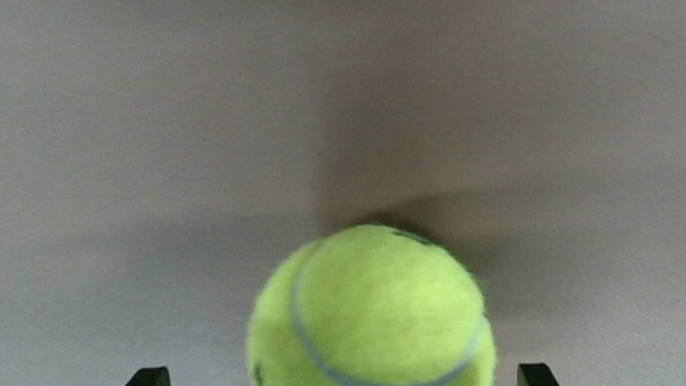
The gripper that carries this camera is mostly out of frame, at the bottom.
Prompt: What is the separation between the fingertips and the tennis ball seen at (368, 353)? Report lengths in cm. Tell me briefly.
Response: Something like 2.9 centimetres.

